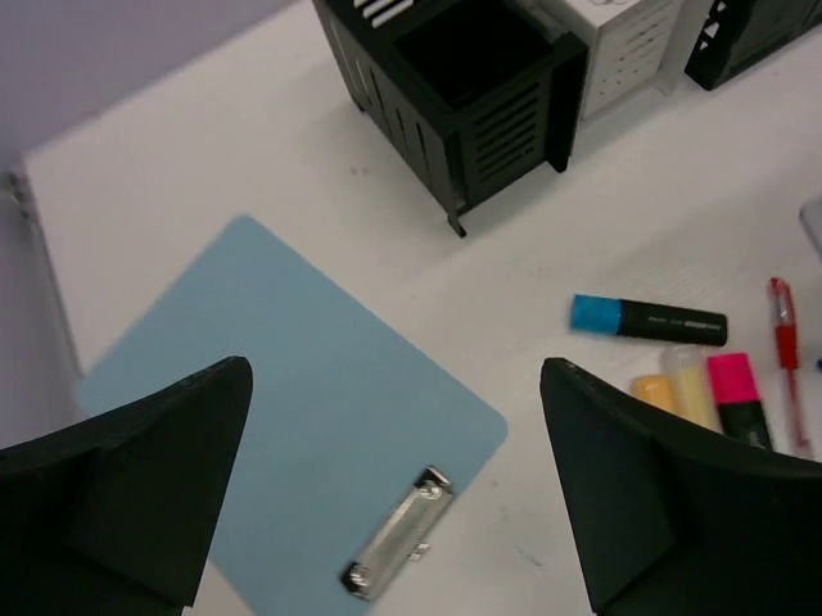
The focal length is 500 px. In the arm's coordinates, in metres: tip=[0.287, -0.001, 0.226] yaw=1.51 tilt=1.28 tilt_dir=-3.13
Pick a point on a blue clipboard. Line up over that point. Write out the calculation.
Blue clipboard: at (355, 411)
Where the gripper would land: (478, 456)
Gap right in the image ≈ -0.090 m
Gap up in the image ≈ 0.036 m
Image right, in the arm's axes = (cos(yaw), sin(yaw)) = (cos(1.51), sin(1.51)) = (0.061, 0.998)
Image up, in the arm's axes = (-sin(yaw), cos(yaw)) = (-0.998, 0.061)
Move = gap right · image right + gap up · image up = -0.090 · (0.061, 0.998) + 0.036 · (-0.998, 0.061) = (-0.041, -0.088) m
Goal = tip + move = (0.287, -0.001) + (-0.041, -0.088) = (0.246, -0.089) m
Distance to move = √((-0.041)² + (-0.088)²) = 0.097 m
Lined up already (within 0.02 m)? 0.097 ≥ 0.02, so no
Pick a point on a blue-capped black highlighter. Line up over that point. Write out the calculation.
Blue-capped black highlighter: at (597, 315)
Where the gripper would land: (478, 456)
Gap right in the image ≈ 0.091 m
Gap up in the image ≈ 0.093 m
Image right, in the arm's axes = (cos(yaw), sin(yaw)) = (cos(1.51), sin(1.51)) = (0.061, 0.998)
Image up, in the arm's axes = (-sin(yaw), cos(yaw)) = (-0.998, 0.061)
Move = gap right · image right + gap up · image up = 0.091 · (0.061, 0.998) + 0.093 · (-0.998, 0.061) = (-0.087, 0.096) m
Goal = tip + move = (0.287, -0.001) + (-0.087, 0.096) = (0.200, 0.095) m
Distance to move = √((-0.087)² + 0.096²) = 0.130 m
Lined up already (within 0.02 m)? 0.130 ≥ 0.02, so no
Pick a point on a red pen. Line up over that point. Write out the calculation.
Red pen: at (780, 291)
Where the gripper would land: (478, 456)
Gap right in the image ≈ 0.217 m
Gap up in the image ≈ 0.105 m
Image right, in the arm's axes = (cos(yaw), sin(yaw)) = (cos(1.51), sin(1.51)) = (0.061, 0.998)
Image up, in the arm's axes = (-sin(yaw), cos(yaw)) = (-0.998, 0.061)
Move = gap right · image right + gap up · image up = 0.217 · (0.061, 0.998) + 0.105 · (-0.998, 0.061) = (-0.092, 0.223) m
Goal = tip + move = (0.287, -0.001) + (-0.092, 0.223) = (0.195, 0.222) m
Distance to move = √((-0.092)² + 0.223²) = 0.241 m
Lined up already (within 0.02 m)? 0.241 ≥ 0.02, so no
